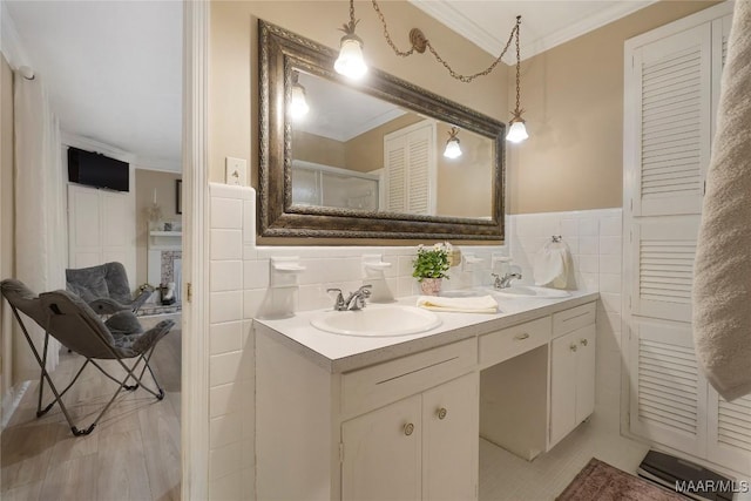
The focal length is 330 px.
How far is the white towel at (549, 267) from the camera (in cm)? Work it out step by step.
Opposite edges: (561, 239), (561, 288)
Actual span ≈ 31.6 cm
Span in the image = 288 - 239 = 49 px
Depth = focal length * actual span / span in the image = 330 * 31.6 / 49 = 212.8 cm
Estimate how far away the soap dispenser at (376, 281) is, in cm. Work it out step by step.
Opposite edges: (375, 254), (381, 302)
Actual span ≈ 23.6 cm
Span in the image = sqrt((381 - 375)^2 + (302 - 254)^2) = 48 px
Depth = focal length * actual span / span in the image = 330 * 23.6 / 48 = 162.3 cm
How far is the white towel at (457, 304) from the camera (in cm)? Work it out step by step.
Opposite edges: (416, 304), (498, 304)
Actual span ≈ 35.9 cm
Span in the image = 498 - 416 = 82 px
Depth = focal length * actual span / span in the image = 330 * 35.9 / 82 = 144.5 cm
